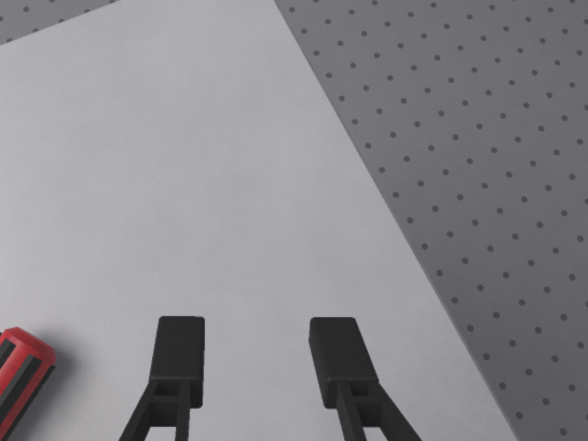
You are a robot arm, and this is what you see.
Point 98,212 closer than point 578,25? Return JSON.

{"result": true}

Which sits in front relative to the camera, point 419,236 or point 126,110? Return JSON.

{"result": "point 126,110"}

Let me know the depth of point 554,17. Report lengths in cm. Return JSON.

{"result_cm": 108.9}

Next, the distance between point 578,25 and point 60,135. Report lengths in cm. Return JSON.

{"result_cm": 102.6}

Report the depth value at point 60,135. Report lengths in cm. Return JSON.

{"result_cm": 27.8}

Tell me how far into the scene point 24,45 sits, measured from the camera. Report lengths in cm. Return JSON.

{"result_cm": 28.7}

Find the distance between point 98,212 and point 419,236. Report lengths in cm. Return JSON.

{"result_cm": 73.8}

